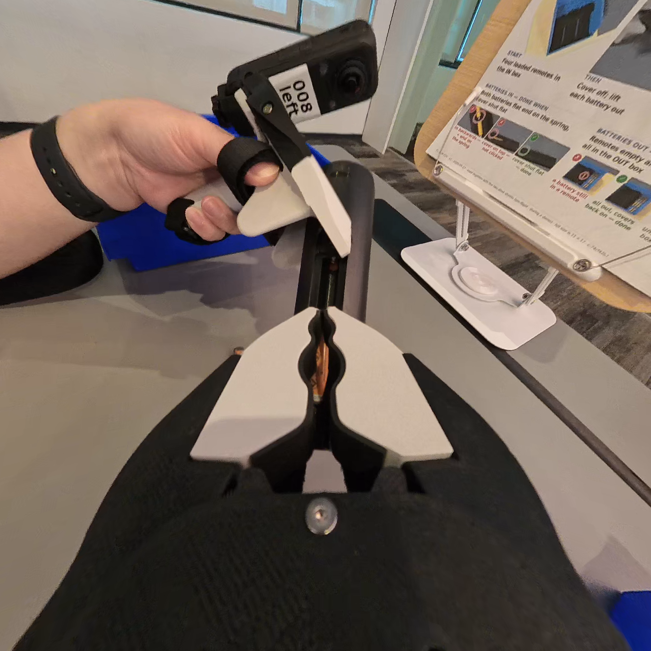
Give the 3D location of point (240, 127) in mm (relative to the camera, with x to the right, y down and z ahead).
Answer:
(-69, -161, 222)

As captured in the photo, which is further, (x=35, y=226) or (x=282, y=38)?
(x=282, y=38)

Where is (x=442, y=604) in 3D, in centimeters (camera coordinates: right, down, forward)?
(1.7, 4.1, 4.0)

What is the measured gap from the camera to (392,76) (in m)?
2.692

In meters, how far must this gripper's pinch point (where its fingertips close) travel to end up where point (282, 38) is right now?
3.174

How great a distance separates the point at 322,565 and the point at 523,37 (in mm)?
465

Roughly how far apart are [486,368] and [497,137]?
0.265 m

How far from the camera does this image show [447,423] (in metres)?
0.072

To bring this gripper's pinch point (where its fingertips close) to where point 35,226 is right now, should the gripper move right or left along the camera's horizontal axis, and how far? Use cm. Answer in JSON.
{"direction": "left", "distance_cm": 22.3}

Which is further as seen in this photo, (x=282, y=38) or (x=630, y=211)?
(x=282, y=38)

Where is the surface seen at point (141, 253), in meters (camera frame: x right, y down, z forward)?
(-0.207, -0.081, 0.308)

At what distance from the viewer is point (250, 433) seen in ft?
0.228

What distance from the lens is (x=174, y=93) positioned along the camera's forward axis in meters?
2.125

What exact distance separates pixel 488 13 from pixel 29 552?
5037mm

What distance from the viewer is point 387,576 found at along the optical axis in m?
0.043

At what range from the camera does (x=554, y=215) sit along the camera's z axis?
272 millimetres

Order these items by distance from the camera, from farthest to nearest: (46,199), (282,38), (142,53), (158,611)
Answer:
(282,38)
(142,53)
(46,199)
(158,611)

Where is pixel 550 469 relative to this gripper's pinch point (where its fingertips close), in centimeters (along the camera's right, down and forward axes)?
(22.2, 14.8, 12.4)

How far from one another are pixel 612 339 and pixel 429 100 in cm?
328.4

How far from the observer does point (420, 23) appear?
233.7cm

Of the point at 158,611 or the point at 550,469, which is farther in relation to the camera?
the point at 550,469

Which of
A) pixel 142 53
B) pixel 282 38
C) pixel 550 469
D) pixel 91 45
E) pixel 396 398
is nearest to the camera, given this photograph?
pixel 396 398

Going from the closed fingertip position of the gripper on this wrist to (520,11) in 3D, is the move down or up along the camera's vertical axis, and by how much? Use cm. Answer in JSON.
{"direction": "up", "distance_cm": 32.2}

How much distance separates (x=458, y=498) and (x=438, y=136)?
1.365 feet

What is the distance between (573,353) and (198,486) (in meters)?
0.501

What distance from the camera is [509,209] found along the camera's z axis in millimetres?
301

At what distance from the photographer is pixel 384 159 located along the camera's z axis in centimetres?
297.6
